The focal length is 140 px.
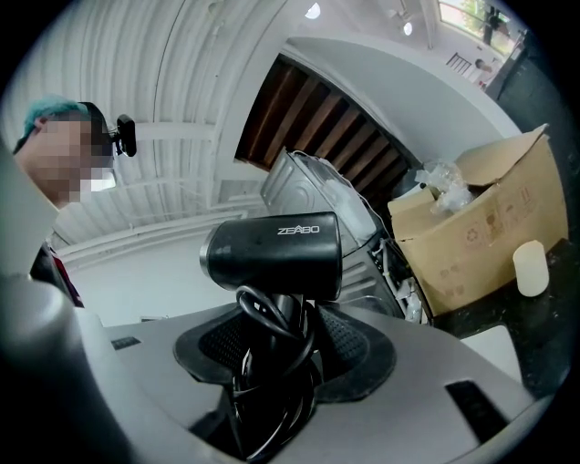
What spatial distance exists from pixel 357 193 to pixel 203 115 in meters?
1.684

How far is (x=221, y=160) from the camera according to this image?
4.601 ft

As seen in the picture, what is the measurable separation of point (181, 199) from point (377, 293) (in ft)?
8.286

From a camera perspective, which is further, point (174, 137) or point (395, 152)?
point (395, 152)

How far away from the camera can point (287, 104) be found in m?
1.193

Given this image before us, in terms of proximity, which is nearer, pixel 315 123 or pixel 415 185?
pixel 415 185

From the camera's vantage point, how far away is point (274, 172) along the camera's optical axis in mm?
1029

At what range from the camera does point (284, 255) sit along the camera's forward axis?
0.094 m

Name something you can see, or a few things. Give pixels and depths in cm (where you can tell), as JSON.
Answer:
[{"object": "cord", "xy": [303, 356]}, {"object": "hair dryer", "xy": [273, 257], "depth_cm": 9.5}]

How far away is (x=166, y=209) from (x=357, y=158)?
294.8 centimetres

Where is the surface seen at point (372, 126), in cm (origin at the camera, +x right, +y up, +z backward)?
(100.1, 128.4, -128.0)

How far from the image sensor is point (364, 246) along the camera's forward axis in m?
0.685

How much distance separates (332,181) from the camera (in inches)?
34.80

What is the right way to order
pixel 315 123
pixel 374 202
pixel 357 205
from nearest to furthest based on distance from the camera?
pixel 357 205
pixel 315 123
pixel 374 202

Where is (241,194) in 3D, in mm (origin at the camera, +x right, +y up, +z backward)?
(-762, 584, -2045)

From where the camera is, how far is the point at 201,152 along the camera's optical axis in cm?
137.8

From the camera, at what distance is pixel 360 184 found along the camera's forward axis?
6.565 feet

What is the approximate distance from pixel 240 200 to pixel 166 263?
1.568 metres
